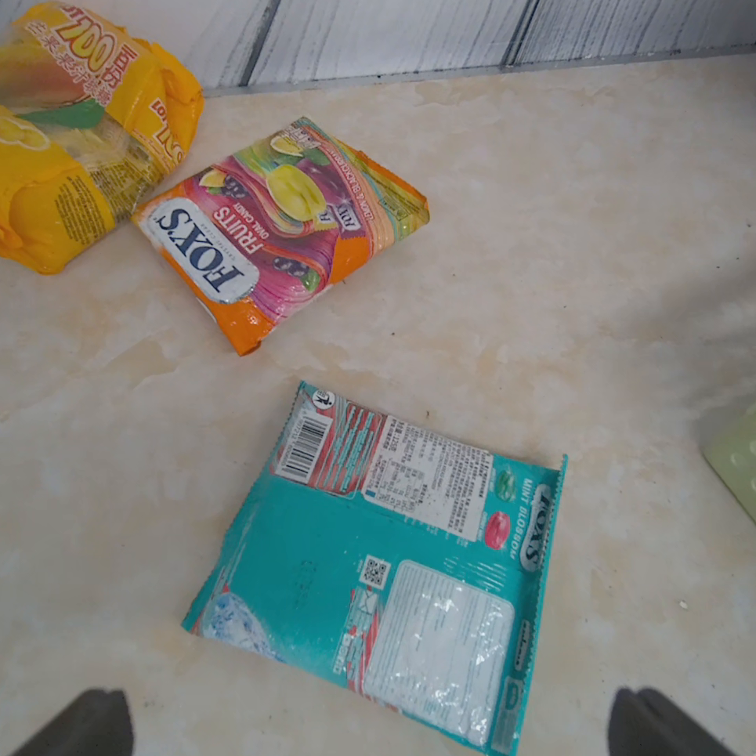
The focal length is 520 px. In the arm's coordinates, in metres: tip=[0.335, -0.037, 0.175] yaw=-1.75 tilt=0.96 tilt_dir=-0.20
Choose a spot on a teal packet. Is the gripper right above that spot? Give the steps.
Teal packet: pixel (381, 567)
Spot straight below the gripper: (346, 703)
Gap right in the image ≈ 0.017 m
Gap up in the image ≈ 0.054 m
Image right, in the arm's axes = (cos(yaw), sin(yaw)) = (cos(-1.75), sin(-1.75)) = (-0.178, -0.984)
Image up, in the arm's axes = (-sin(yaw), cos(yaw)) = (0.984, -0.178)
Move = gap right × image right + gap up × image up = 0.017 × (-0.178, -0.984) + 0.054 × (0.984, -0.178) = (0.050, -0.026) m
Goal = tip + move = (0.335, -0.037) + (0.050, -0.026) = (0.385, -0.063) m
Distance to move = √(0.050² + (-0.026)²) = 0.056 m
Lined up (within 0.02 m)? 0.056 ≥ 0.02, so no
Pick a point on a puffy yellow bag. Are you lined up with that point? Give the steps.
Puffy yellow bag: pixel (40, 128)
Spot straight below the gripper: (346, 703)
Gap right in the image ≈ -0.188 m
Gap up in the image ≈ 0.292 m
Image right, in the arm's axes = (cos(yaw), sin(yaw)) = (cos(-1.75), sin(-1.75)) = (-0.178, -0.984)
Image up, in the arm's axes = (-sin(yaw), cos(yaw)) = (0.984, -0.178)
Move = gap right × image right + gap up × image up = -0.188 × (-0.178, -0.984) + 0.292 × (0.984, -0.178) = (0.321, 0.133) m
Goal = tip + move = (0.335, -0.037) + (0.321, 0.133) = (0.656, 0.096) m
Distance to move = √(0.321² + 0.133²) = 0.347 m
Lined up (within 0.02 m)? 0.347 ≥ 0.02, so no
